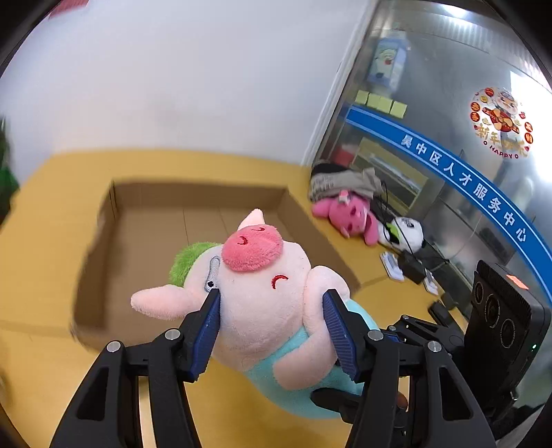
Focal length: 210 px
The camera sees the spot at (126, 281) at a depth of 29.5 centimeters.
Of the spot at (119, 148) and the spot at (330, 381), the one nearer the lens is the spot at (330, 381).
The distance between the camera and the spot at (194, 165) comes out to 72.9 centimeters.
